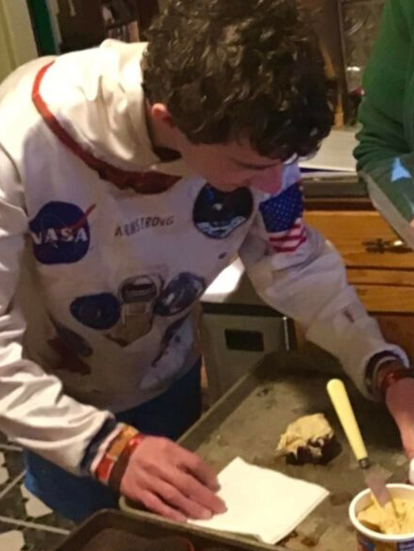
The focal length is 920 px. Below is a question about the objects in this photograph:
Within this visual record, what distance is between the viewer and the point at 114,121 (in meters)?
1.09

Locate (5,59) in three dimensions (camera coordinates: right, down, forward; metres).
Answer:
(-0.61, -0.65, 2.73)

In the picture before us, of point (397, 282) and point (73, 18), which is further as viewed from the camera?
point (73, 18)

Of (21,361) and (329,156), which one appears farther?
(329,156)

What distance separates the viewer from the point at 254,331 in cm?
199

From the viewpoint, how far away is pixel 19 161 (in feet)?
3.59

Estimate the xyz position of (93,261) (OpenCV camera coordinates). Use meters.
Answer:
(-0.15, -0.02, 1.18)

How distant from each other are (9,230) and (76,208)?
0.29 feet

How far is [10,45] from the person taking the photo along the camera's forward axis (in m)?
2.71

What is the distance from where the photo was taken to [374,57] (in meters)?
1.31

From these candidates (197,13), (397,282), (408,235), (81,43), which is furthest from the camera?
(81,43)

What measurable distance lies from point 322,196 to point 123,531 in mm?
1248

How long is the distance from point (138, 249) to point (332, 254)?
11.8 inches

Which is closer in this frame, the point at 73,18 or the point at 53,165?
the point at 53,165

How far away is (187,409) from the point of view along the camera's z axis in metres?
1.45

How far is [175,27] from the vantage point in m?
1.01

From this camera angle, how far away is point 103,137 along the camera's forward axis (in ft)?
3.62

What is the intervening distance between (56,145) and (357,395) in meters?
0.50

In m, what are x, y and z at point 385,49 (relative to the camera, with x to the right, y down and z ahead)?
(0.25, -0.32, 1.28)

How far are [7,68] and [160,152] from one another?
178 centimetres

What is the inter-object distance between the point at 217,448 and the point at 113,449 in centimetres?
14

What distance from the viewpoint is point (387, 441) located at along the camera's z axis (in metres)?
1.11

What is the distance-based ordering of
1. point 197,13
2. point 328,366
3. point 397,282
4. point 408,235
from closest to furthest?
point 408,235 → point 197,13 → point 328,366 → point 397,282
